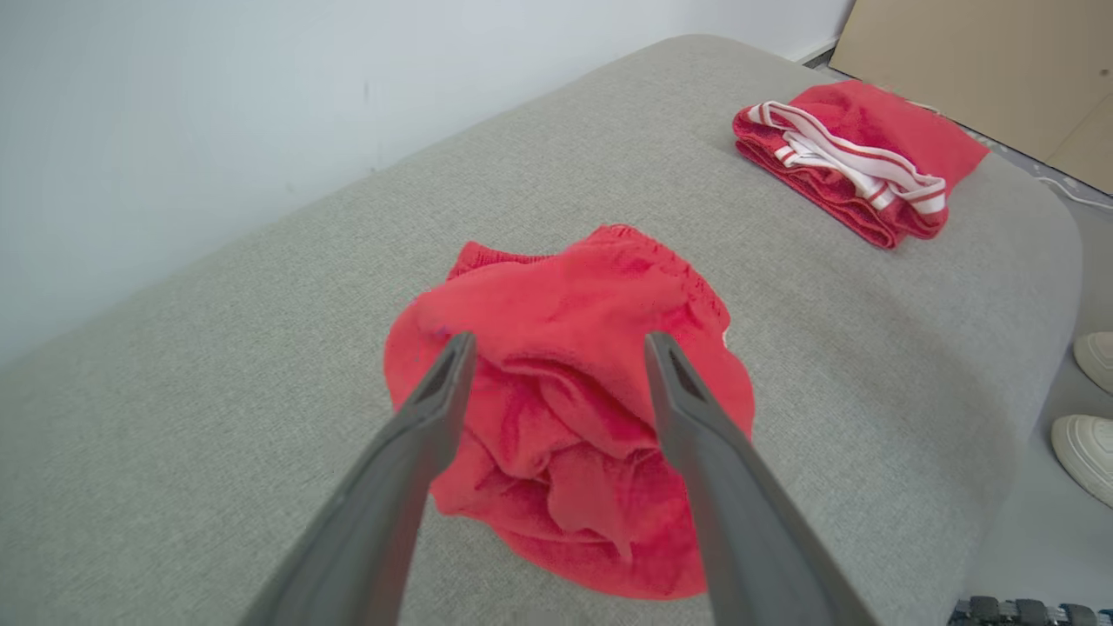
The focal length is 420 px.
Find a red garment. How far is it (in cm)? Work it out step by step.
Pixel: (856, 146)
Endpoints: (778, 102), (945, 202)
Apparent size = √((945 − 778)² + (202 − 102)²) = 195 px
Actual size ≈ 12.9 cm
Depth = focal length × actual size ÷ apparent size = 420 × 12.9 ÷ 195 = 27.8 cm
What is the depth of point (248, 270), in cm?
28.5
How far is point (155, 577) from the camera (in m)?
0.169
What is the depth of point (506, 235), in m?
0.288
